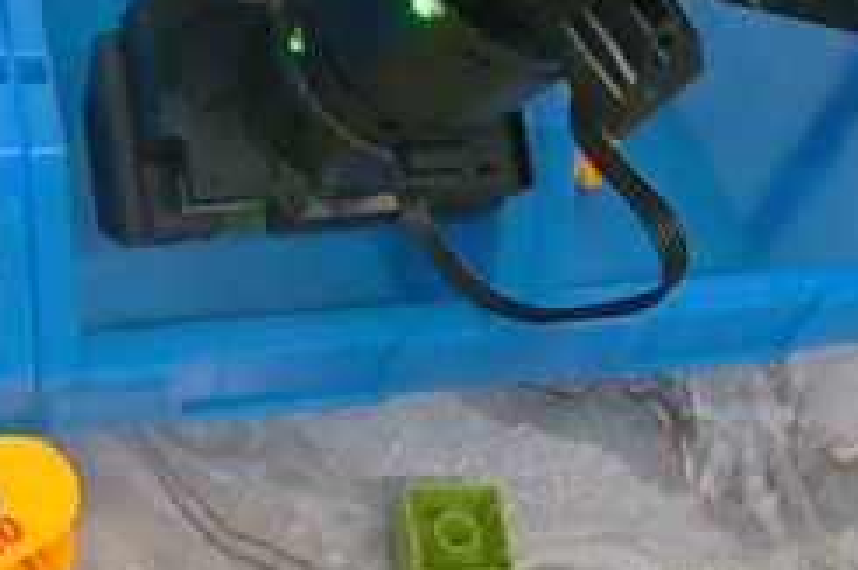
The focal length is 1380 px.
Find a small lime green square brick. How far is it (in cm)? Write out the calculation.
Pixel: (457, 554)
Opposite edges: (393, 543), (509, 543)
Span in pixels = 509 - 393 = 116 px
Real span ≈ 3.7 cm
Distance = focal length × real span / span in pixels = 1380 × 3.7 / 116 = 44.0 cm
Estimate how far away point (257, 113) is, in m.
0.346
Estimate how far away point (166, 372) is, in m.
0.405
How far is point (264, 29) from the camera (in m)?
0.341
